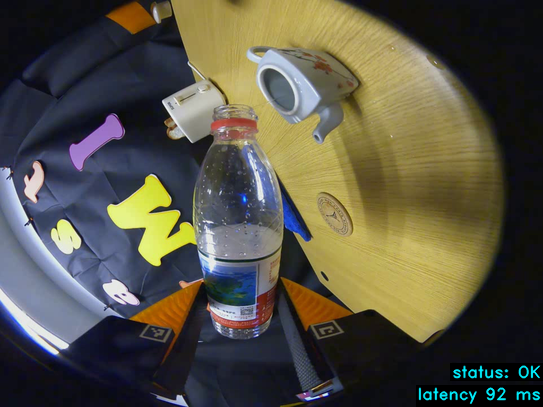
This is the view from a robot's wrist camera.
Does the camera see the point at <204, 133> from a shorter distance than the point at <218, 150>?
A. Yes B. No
B.
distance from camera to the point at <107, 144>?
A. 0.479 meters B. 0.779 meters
A.
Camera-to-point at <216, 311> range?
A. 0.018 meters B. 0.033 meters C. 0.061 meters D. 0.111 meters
D.
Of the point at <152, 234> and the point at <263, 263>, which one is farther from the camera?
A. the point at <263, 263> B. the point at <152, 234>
B.
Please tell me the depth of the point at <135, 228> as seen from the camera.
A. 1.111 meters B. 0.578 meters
B.
